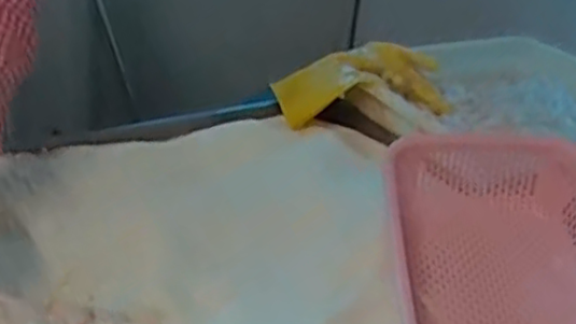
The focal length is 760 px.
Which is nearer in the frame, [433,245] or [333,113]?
[433,245]

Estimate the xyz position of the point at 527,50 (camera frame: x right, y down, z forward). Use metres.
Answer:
(0.463, -0.217, 1.447)

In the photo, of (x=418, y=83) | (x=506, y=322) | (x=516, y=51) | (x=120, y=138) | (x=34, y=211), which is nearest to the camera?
(x=506, y=322)

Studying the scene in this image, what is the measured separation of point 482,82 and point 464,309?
0.752 m

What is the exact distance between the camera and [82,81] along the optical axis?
1946 mm

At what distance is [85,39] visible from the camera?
1.960 meters

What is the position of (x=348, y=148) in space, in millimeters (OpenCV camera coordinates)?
(92, -21, 1156)

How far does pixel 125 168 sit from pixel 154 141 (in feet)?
0.341

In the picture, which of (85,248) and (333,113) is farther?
(333,113)

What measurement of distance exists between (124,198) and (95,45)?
1.115 metres

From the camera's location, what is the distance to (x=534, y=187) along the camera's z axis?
0.933 metres

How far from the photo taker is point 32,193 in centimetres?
97.2

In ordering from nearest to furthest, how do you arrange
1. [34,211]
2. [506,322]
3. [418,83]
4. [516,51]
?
[506,322] → [34,211] → [418,83] → [516,51]

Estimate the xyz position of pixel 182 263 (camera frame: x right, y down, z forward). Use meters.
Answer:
(-0.121, 0.116, 0.880)

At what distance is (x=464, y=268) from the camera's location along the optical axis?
907mm

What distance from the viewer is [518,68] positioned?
1.465 m

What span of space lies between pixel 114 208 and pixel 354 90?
18.37 inches

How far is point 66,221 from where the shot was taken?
37.01 inches

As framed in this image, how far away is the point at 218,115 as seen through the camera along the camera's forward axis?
4.023ft

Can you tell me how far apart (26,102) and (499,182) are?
124.4 cm

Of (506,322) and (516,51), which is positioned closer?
(506,322)

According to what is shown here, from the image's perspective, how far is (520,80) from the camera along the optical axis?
57.72 inches
